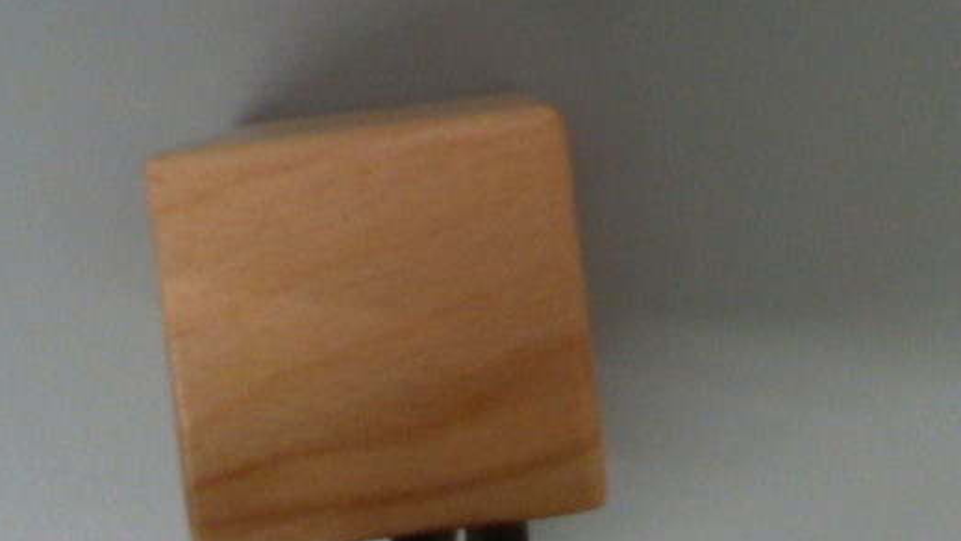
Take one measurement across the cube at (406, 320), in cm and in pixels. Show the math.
True size: about 4.2 cm
Opposite edges: (169, 350), (584, 299)
Size in pixels = sqrt((584 - 169)^2 + (350 - 299)^2) = 418 px
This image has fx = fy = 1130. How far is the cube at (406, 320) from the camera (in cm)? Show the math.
Depth = focal length * true size / size in pixels = 1130 * 4.2 / 418 = 11.4 cm
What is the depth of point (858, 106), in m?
0.155
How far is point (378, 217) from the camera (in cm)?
11.2
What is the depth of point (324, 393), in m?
0.113
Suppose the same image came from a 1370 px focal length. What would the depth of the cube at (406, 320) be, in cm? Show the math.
Depth = focal length * true size / size in pixels = 1370 * 4.2 / 418 = 13.8 cm
